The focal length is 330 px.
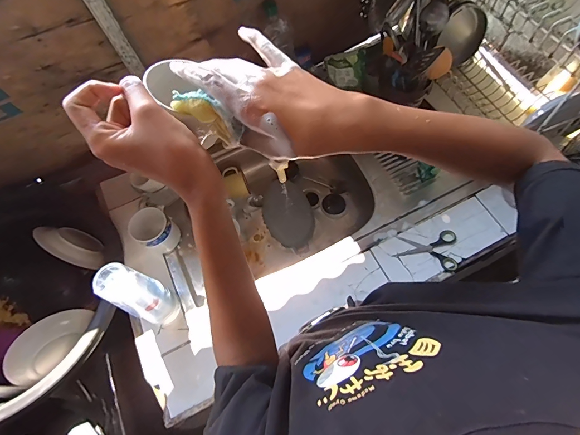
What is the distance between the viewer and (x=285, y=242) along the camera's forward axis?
891mm

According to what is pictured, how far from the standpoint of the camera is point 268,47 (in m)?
0.32

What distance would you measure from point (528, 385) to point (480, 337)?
0.06 metres

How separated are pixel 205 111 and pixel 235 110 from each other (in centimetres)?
2.9

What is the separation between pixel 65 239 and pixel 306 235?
0.60 metres

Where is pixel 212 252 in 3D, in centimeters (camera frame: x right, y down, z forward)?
(-7.4, 3.3, 31.5)

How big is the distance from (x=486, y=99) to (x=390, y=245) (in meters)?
0.50

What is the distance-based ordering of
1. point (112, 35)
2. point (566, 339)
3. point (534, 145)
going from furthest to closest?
1. point (112, 35)
2. point (534, 145)
3. point (566, 339)

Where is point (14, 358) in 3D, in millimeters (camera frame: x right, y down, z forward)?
(-568, 291, 683)

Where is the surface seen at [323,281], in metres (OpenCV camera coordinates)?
(0.076, 0.143, 0.745)

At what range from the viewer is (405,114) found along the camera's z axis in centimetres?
30.7

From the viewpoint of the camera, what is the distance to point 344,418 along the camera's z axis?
21.3 cm

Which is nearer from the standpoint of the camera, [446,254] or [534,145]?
[534,145]

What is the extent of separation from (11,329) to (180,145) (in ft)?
2.38

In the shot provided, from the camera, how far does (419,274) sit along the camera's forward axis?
74.9cm

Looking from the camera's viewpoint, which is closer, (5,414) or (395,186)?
(5,414)

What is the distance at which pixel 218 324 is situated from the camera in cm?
33.7

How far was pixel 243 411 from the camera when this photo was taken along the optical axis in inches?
10.64

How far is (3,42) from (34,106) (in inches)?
6.49

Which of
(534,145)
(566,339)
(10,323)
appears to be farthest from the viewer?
(10,323)

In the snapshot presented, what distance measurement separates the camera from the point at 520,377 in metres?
0.20

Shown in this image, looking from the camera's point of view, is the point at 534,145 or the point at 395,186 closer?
the point at 534,145

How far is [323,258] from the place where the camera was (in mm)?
783
